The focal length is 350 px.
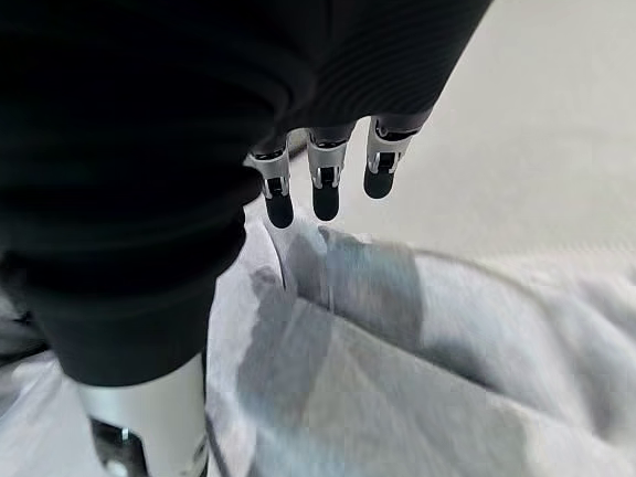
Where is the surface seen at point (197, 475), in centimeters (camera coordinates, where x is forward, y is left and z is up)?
(7.6, 2.7, -5.4)

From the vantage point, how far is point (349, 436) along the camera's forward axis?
0.12 m

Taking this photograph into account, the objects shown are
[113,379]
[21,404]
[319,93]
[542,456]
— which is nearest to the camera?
[113,379]

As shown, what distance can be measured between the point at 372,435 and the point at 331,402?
18mm

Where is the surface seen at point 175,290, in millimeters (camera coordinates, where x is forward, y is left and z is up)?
(55, 23, -9)

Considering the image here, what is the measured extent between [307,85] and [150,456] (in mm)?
78

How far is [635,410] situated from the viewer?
114 millimetres

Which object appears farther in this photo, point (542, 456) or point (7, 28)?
point (542, 456)

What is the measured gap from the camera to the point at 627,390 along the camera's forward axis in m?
0.12

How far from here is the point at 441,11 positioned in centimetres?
6.7

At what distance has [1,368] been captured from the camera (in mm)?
178

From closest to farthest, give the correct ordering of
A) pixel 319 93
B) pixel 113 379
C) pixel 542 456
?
pixel 113 379 → pixel 319 93 → pixel 542 456

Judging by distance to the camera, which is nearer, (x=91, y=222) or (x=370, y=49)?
(x=91, y=222)

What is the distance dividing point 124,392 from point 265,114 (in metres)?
0.06

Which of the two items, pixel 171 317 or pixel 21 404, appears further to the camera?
pixel 21 404

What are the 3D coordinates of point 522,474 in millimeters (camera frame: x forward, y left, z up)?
(107, -61, -71)

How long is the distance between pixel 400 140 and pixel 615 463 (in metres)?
0.12

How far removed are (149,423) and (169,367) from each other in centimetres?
1.2

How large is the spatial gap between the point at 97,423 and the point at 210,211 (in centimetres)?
4.7

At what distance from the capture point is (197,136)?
0.05 metres

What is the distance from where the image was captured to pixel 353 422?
12.3 cm

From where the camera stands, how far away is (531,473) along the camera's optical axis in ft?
0.35

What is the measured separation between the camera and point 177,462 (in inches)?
2.71
